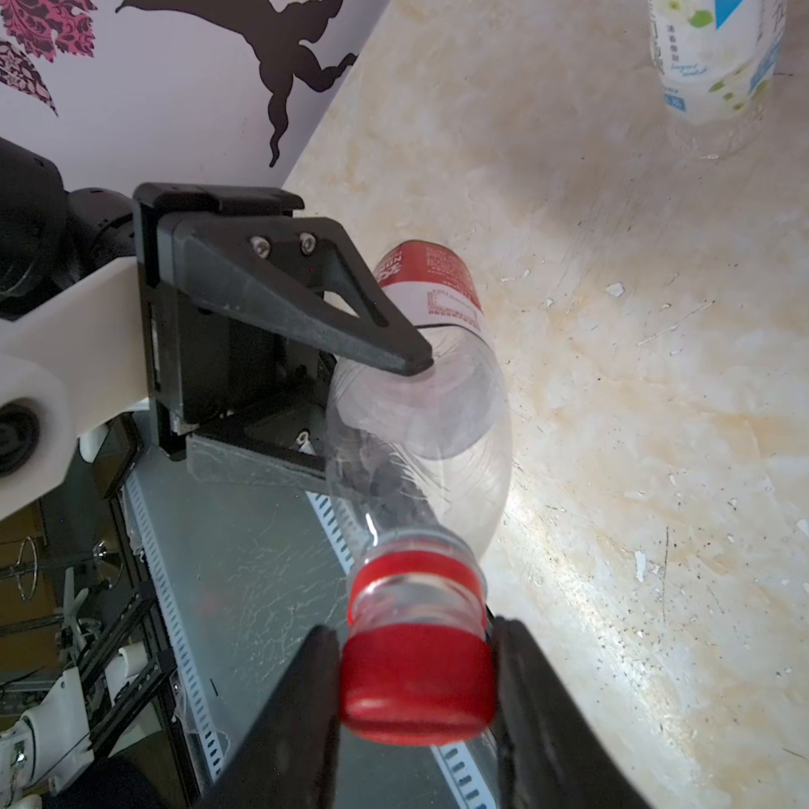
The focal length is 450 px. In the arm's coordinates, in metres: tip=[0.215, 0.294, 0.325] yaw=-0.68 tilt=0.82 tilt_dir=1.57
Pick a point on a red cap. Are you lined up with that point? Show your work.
Red cap: at (418, 692)
Where the gripper would land, going straight down: (417, 647)
Offset right in the image ≈ 0.010 m
Offset up in the image ≈ 0.000 m
Image right, in the arm's axes = (cos(yaw), sin(yaw)) = (cos(-0.68), sin(-0.68)) = (0.778, -0.629)
Image up, in the arm's axes = (-sin(yaw), cos(yaw)) = (0.629, 0.778)
Move = offset right * image right + offset up * image up = 0.010 * (0.778, -0.629) + 0.000 * (0.629, 0.778) = (0.008, -0.006) m
Target = tip + move = (0.215, 0.294) + (0.008, -0.006) = (0.223, 0.288) m
Distance to move = sqrt(0.008^2 + (-0.006)^2) = 0.010 m
Lined up (within 0.02 m)? 0.010 < 0.02, so yes
